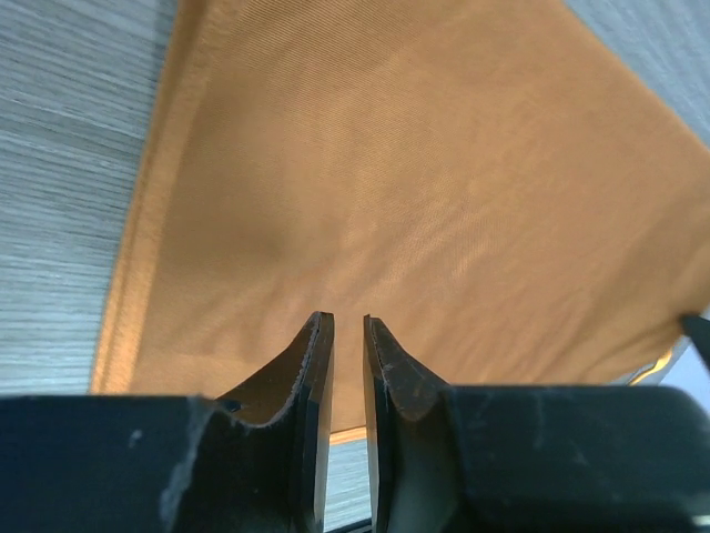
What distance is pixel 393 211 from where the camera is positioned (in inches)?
7.41

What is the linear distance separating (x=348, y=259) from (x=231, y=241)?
0.054 meters

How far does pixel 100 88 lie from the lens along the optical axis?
112 millimetres

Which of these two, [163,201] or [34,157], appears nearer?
[34,157]

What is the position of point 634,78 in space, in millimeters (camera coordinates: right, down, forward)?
(151, -103, 234)

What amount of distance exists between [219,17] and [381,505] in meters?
0.124

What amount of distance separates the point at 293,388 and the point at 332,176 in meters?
0.098

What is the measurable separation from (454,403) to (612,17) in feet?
0.785

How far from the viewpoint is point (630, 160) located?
0.901 ft

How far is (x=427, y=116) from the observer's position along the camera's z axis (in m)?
0.173

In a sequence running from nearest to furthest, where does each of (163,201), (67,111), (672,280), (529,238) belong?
(67,111) → (163,201) → (529,238) → (672,280)

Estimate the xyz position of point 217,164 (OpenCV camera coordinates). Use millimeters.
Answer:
(-44, -33, 138)

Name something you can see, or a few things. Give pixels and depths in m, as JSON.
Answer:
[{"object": "napkin", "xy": [422, 189], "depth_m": 0.191}]

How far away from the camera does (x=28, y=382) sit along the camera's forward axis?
0.458 ft

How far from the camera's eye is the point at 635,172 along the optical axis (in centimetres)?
28.6

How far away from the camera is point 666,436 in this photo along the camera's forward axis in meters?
0.032

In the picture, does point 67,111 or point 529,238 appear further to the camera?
point 529,238

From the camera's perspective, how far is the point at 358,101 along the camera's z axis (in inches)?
6.03
